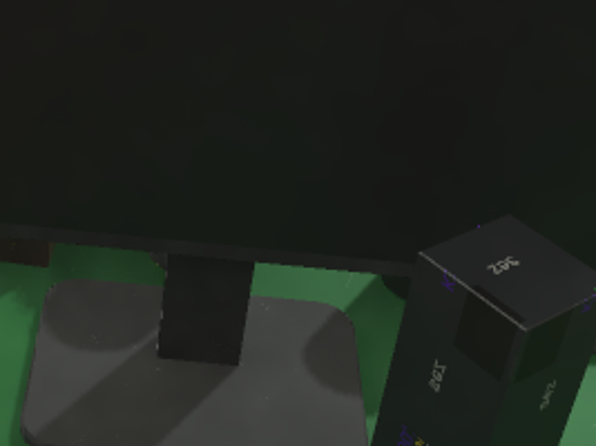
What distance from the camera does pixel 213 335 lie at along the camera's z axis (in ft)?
2.716

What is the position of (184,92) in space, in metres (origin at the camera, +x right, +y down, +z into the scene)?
(-0.065, -0.074, 0.710)

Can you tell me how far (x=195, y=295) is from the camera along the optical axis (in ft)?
2.651

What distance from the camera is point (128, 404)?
31.38 inches

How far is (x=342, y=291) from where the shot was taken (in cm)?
94.5

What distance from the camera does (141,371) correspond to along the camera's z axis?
0.824 m

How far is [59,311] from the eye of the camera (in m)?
0.861

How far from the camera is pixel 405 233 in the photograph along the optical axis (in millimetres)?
773

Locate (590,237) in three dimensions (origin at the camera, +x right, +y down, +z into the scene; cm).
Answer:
(17.4, 0.8, 78.1)

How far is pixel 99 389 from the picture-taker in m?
0.804
